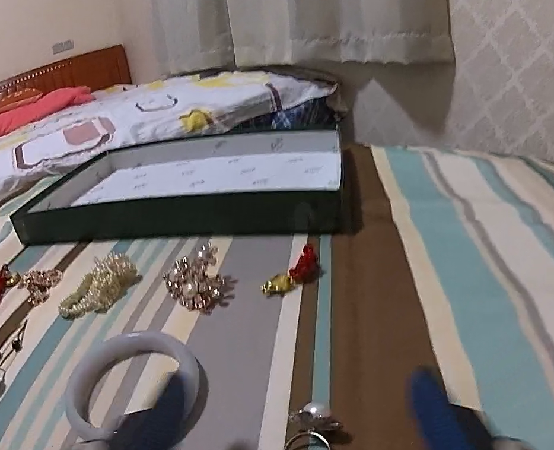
Depth of the spot at 431,389 from the viewer in m? -> Somewhere near 0.091 m.
How far away does the spot at 368,383 sit from the point where this was shot in m? -> The camera is 0.143 m from the spot at 368,383.
What is the range offset of the spot at 384,255 behind the spot at 317,419 in m? -> by 0.111 m
What depth would a depth sensor at the camera report for the spot at 199,21 in m? -> Maybe 1.292 m.
is the spot at 60,440 closer than 0.068 m to the camera
Answer yes or no. -> no
